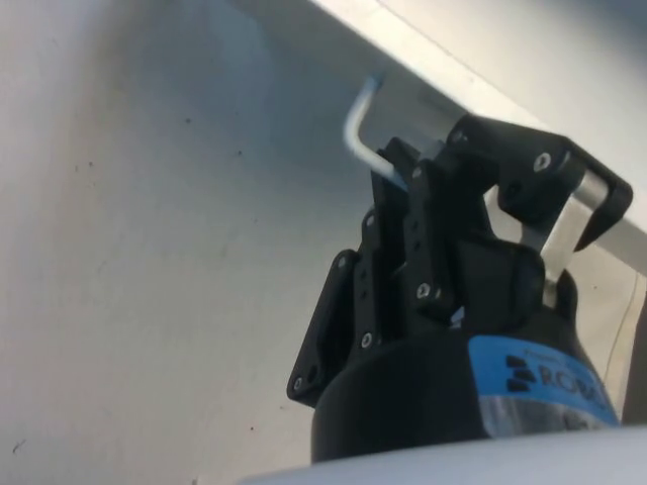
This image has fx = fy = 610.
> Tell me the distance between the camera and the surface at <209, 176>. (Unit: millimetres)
About 510 mm.
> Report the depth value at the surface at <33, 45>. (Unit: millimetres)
Estimated at 467 mm.
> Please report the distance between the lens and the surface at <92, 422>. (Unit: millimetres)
Estimated at 537 mm.
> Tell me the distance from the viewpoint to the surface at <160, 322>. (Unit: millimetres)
529 mm from the camera.
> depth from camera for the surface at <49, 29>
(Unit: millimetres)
467 mm from the camera.
